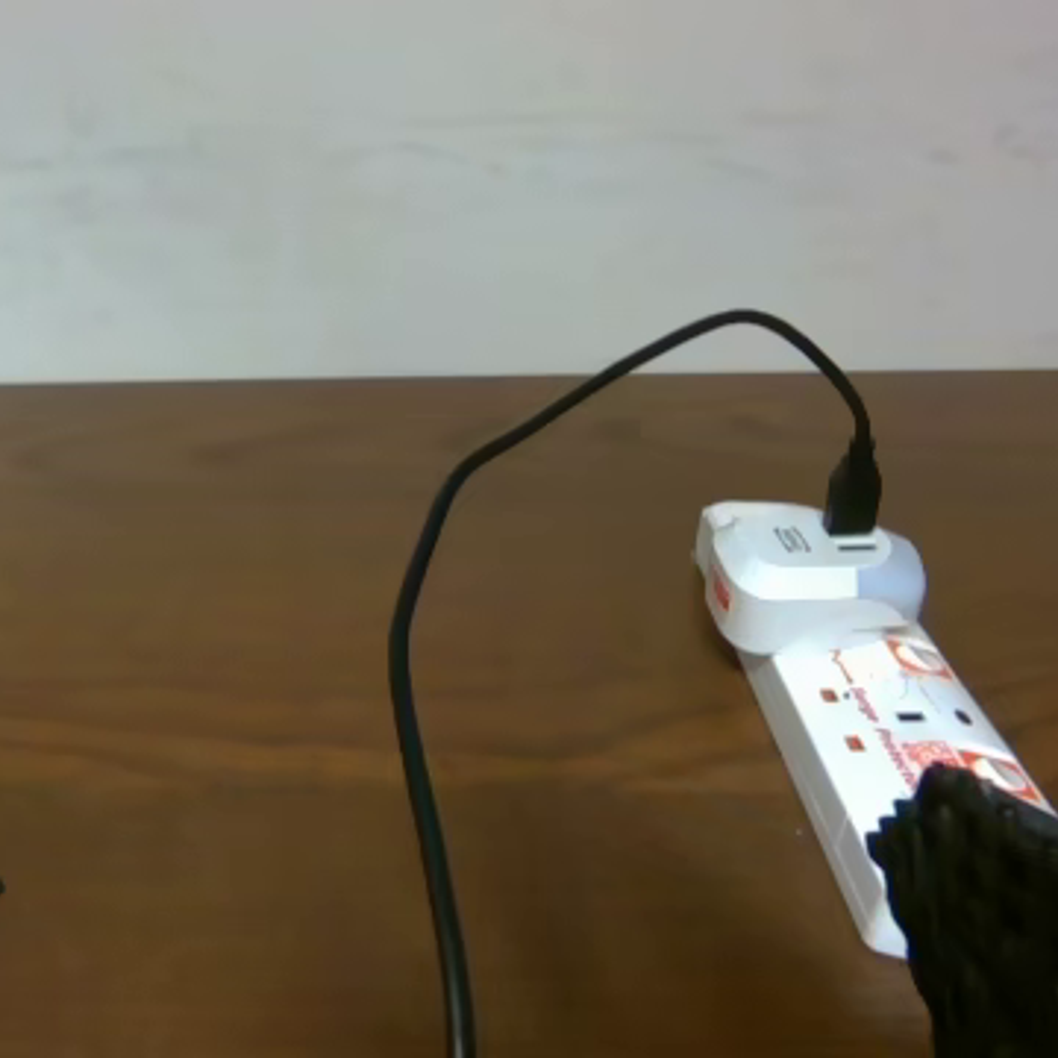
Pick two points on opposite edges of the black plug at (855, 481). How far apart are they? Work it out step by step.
Physical size ≈ 3.3 cm
Edges: (847, 532), (862, 439)
Size in pixels = √((862 − 847)² + (532 − 439)²) = 94 px
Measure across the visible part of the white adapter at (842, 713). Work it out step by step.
Physical size ≈ 6.5 cm
Edges: (778, 744), (946, 665)
Size in pixels = √((946 − 778)² + (744 − 665)²) = 186 px
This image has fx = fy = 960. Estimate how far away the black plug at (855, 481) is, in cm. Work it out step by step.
Depth = focal length × physical size / size in pixels = 960 × 3.3 / 94 = 33.7 cm
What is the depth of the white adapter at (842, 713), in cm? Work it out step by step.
Depth = focal length × physical size / size in pixels = 960 × 6.5 / 186 = 33.5 cm
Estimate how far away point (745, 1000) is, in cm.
25.3
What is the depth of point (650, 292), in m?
0.59
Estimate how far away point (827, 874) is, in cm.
28.5
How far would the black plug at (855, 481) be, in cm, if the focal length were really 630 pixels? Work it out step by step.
Depth = focal length × physical size / size in pixels = 630 × 3.3 / 94 = 22.1 cm
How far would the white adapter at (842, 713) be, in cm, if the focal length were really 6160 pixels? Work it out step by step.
Depth = focal length × physical size / size in pixels = 6160 × 6.5 / 186 = 215.3 cm
